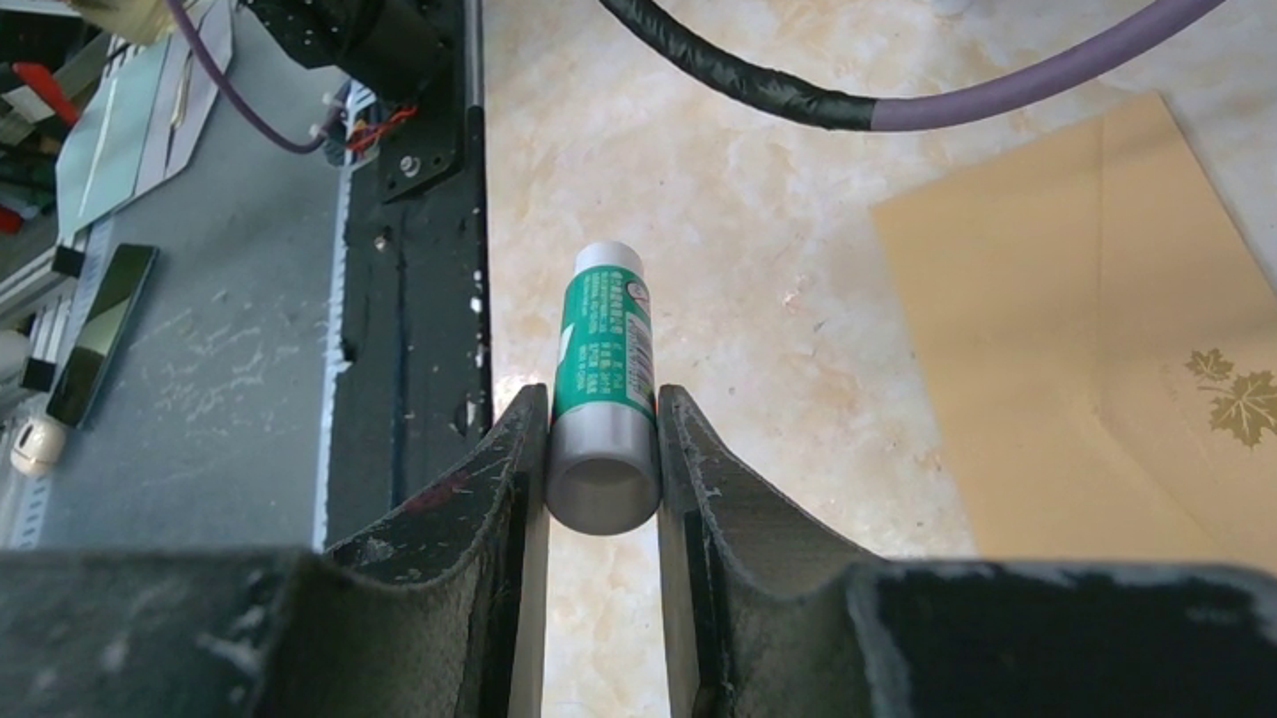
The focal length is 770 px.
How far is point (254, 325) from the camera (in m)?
0.543
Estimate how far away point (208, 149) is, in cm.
68.7
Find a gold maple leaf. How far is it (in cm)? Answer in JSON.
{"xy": [1247, 415], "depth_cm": 23.2}
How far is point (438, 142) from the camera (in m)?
0.494
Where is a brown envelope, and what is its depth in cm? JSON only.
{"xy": [1148, 435], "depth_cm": 24.4}
